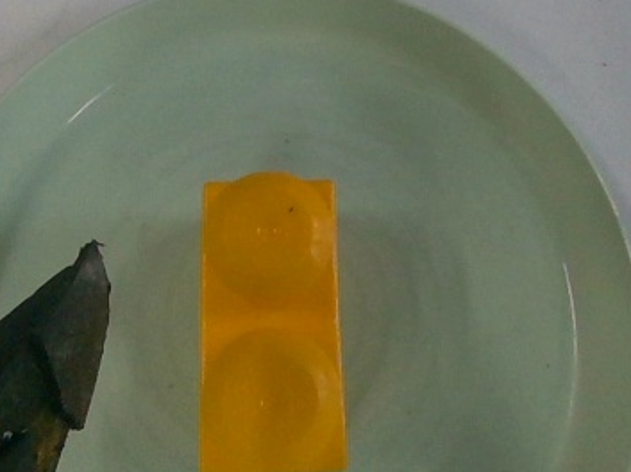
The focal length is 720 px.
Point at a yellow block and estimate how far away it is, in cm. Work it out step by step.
Pixel: (269, 331)
Edges: (201, 325), (340, 325)
Size in the image = 340 - 201 = 139 px
Actual size ≈ 2.8 cm
Depth = focal length · actual size / size in the image = 720 · 2.8 / 139 = 14.5 cm
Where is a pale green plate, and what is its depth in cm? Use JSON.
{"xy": [497, 151], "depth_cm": 20.0}
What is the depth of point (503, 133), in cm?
19.8
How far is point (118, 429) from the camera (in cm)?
17.5
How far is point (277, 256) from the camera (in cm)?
13.7
